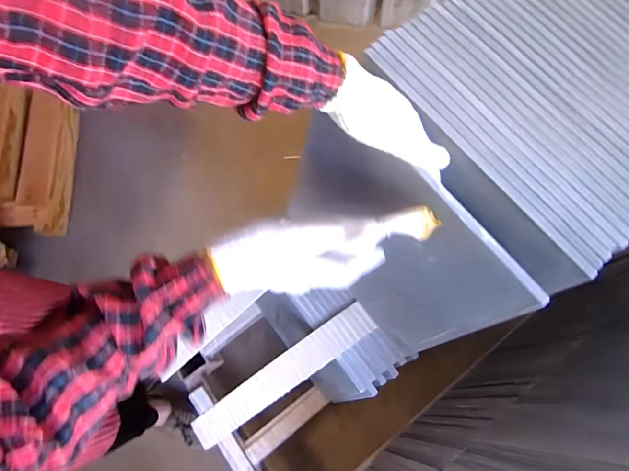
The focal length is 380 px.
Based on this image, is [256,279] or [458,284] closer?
[256,279]

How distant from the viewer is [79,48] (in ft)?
0.667

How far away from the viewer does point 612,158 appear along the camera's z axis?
0.366 m

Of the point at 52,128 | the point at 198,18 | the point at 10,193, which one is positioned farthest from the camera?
the point at 52,128

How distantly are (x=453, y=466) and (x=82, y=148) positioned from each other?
1.351 metres

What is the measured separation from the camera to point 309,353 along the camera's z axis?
60.7cm

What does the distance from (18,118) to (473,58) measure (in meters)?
1.189

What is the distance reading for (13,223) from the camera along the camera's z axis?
3.555 feet

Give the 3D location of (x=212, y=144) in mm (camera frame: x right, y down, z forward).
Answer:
(-348, -308, 1305)

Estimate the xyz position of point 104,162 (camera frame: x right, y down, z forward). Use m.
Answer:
(-0.701, -0.244, 1.281)

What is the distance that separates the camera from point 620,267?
0.759 meters

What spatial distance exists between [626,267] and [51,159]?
147.9cm

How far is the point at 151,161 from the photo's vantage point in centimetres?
131.0

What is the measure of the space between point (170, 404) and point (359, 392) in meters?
0.554

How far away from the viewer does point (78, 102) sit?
0.241 meters

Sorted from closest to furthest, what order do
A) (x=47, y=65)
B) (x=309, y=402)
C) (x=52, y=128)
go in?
1. (x=47, y=65)
2. (x=309, y=402)
3. (x=52, y=128)

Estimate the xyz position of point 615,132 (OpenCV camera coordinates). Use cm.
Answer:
(29.4, -10.1, 37.5)

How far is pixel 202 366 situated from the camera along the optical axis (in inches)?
35.06

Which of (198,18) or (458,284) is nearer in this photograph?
(198,18)

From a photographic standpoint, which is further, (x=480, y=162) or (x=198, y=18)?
(x=480, y=162)

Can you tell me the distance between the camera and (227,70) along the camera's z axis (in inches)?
10.55

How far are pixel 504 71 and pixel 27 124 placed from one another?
123.5cm

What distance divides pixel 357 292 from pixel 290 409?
1.307 feet
